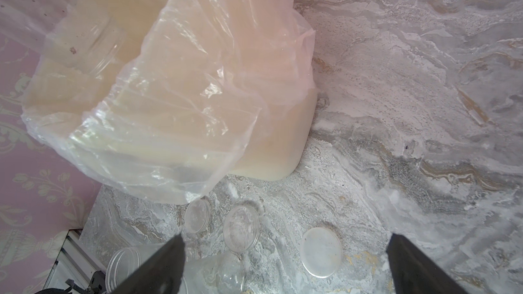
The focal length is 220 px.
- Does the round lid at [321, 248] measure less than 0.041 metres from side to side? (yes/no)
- no
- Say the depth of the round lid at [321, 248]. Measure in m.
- 0.293 metres
